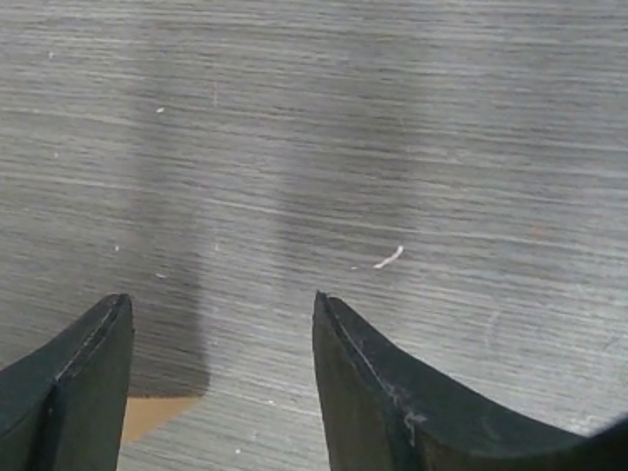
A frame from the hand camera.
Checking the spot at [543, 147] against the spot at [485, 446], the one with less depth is the spot at [485, 446].
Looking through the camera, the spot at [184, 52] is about 0.242 meters away.
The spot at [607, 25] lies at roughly 0.213 meters from the camera.
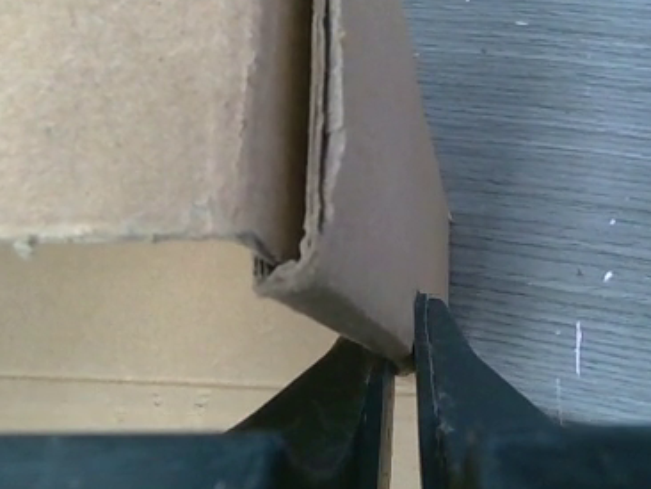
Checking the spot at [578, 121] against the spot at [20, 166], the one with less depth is the spot at [20, 166].
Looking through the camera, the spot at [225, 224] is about 0.063 meters away.
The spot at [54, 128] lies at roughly 0.067 meters from the camera.
